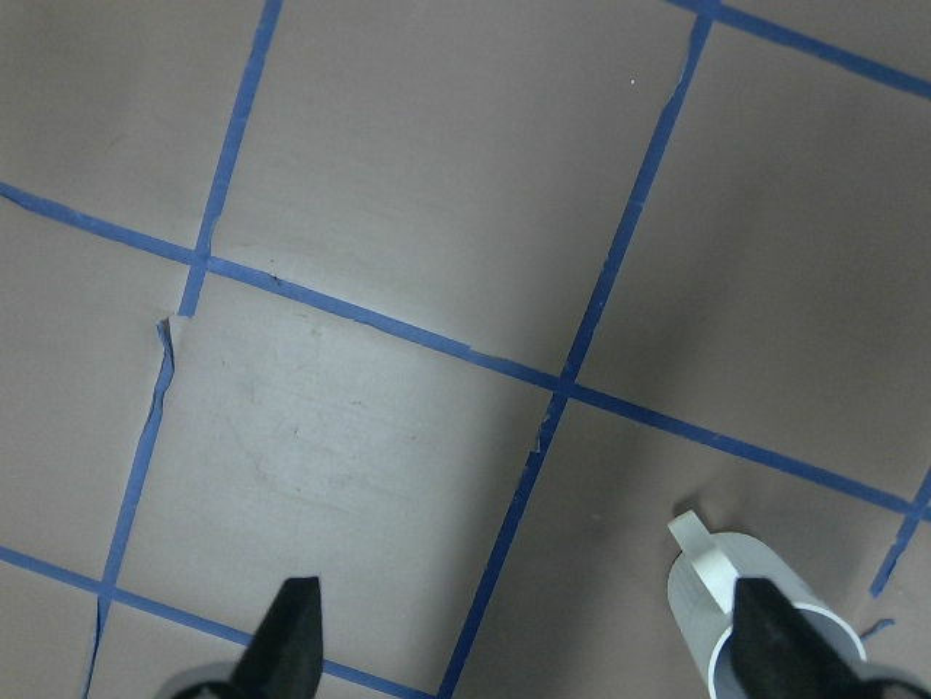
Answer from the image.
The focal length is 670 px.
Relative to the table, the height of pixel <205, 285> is 0 millimetres.
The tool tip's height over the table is 266 millimetres.
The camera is 415 millimetres above the table.
